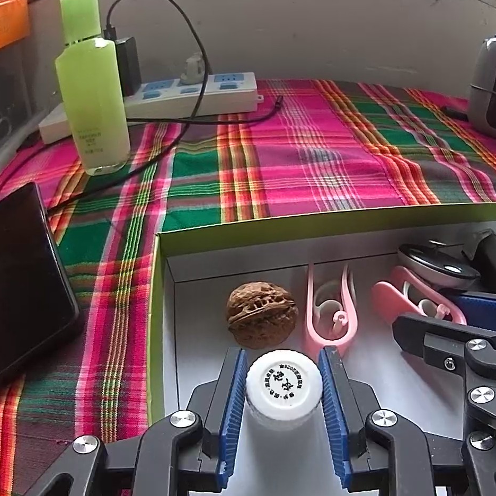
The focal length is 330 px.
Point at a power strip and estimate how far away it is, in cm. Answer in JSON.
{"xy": [197, 96], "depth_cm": 28.6}
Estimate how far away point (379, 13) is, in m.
0.38
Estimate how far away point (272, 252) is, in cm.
15.9
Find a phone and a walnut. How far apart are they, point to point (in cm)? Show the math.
Phone: at (17, 284), depth: about 14.5 cm
Walnut: at (263, 313), depth: about 12.7 cm
Gap in the image plane: about 14.8 cm
Depth gap = 14.5 - 12.7 = 1.8 cm
Straight-line distance = sqrt(gap in the image plane^2 + depth gap^2) = sqrt(14.8^2 + 1.8^2) = 14.9 cm
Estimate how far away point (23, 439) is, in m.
0.10
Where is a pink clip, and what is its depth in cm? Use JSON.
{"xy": [330, 308], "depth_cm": 14.0}
